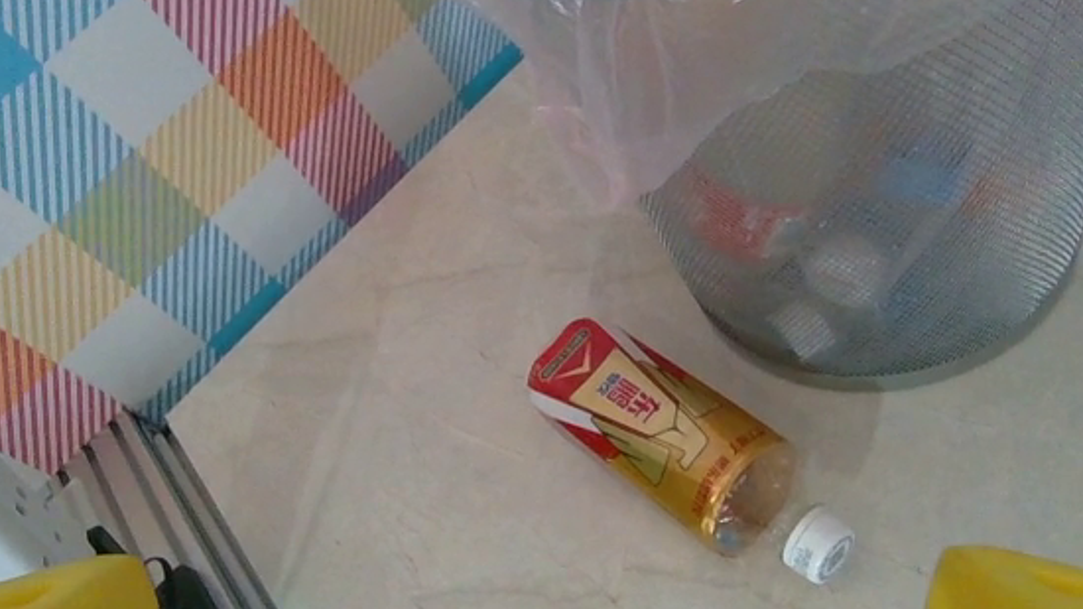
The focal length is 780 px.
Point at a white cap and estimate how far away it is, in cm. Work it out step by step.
Location: (818, 548)
Edges: (800, 572), (837, 519)
Size in pixels = sqrt((837 - 800)^2 + (572 - 519)^2) = 65 px
Actual size: about 2.8 cm
Depth = focal length * actual size / size in pixels = 780 * 2.8 / 65 = 33.6 cm
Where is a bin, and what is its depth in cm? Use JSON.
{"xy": [853, 105], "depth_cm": 25.1}
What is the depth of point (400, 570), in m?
0.471
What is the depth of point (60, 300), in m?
0.629
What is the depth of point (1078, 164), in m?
0.303
